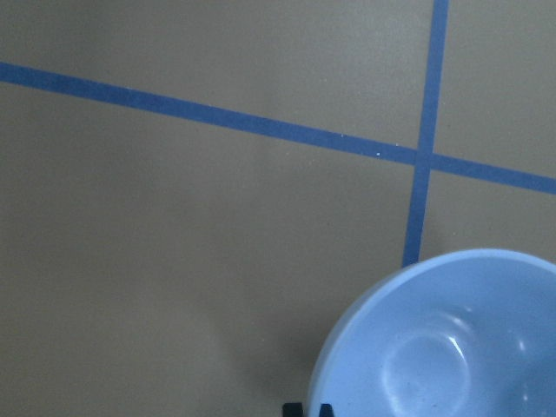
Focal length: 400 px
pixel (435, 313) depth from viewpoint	197mm
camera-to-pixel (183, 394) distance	212mm
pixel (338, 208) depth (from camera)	230mm
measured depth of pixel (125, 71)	214mm
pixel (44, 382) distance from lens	201mm
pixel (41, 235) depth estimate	204mm
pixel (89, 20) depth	211mm
